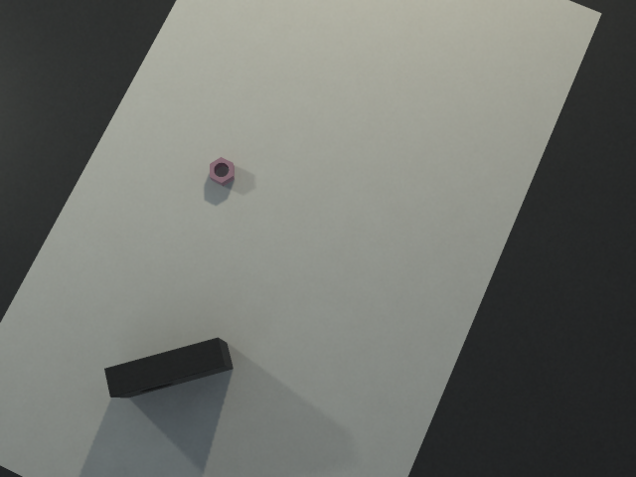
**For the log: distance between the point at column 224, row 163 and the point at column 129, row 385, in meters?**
0.193 m.

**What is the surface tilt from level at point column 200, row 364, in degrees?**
0 degrees.

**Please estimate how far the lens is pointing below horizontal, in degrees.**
78 degrees.

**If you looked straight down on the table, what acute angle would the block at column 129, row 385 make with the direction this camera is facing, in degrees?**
78 degrees.

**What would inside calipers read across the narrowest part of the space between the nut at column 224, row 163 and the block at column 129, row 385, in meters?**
0.129 m.

